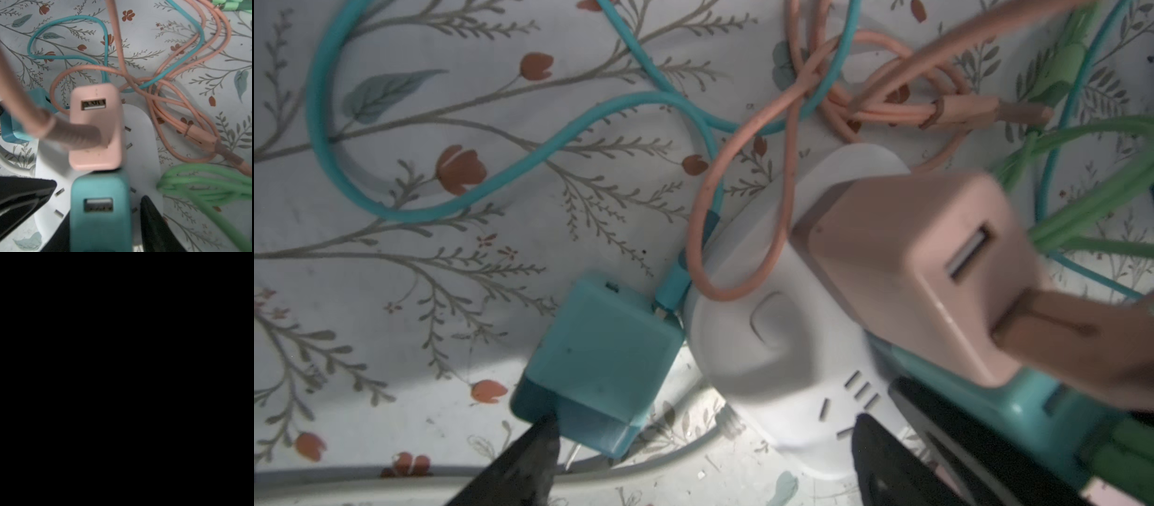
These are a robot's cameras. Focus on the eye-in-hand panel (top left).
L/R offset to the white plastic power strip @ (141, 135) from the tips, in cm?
Just about 2.2 cm to the right.
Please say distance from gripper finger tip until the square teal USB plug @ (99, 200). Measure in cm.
The square teal USB plug @ (99, 200) is 4.0 cm away.
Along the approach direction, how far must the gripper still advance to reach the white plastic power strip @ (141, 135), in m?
Approximately 0.032 m.
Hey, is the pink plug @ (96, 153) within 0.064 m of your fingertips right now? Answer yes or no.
Yes.
